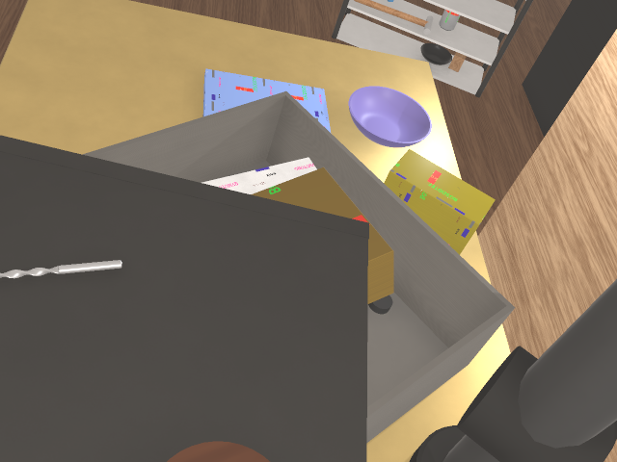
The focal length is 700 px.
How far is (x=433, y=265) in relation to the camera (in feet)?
2.691

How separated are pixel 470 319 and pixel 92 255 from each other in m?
0.562

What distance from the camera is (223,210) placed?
14.84 inches

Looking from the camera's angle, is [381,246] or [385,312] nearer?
[381,246]

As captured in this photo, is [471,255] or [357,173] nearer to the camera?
[357,173]

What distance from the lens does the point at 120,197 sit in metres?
0.363

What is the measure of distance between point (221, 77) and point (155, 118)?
0.140m

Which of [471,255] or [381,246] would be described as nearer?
[381,246]

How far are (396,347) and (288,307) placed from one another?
509 millimetres

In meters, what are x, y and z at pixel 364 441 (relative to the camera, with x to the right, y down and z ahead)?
(0.025, 0.093, 0.307)

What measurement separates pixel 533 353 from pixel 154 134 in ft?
3.060

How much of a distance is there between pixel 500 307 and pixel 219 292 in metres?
0.500

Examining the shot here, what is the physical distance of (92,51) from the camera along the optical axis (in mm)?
1057

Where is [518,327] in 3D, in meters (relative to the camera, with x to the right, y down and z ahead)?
(0.437, 0.202, 1.459)

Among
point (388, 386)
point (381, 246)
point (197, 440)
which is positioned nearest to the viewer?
point (197, 440)

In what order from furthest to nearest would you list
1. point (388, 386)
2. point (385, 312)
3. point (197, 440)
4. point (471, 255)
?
point (471, 255) → point (385, 312) → point (388, 386) → point (197, 440)

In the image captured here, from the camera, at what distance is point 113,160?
0.771 meters

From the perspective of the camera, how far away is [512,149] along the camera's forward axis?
2.638 meters

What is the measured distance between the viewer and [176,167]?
86.1cm

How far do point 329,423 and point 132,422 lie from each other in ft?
0.279

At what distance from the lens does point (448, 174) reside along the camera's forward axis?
96.1 centimetres

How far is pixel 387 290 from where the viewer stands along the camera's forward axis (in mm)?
715

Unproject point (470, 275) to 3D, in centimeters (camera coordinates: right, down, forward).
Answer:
(18.2, 5.0, 78.3)
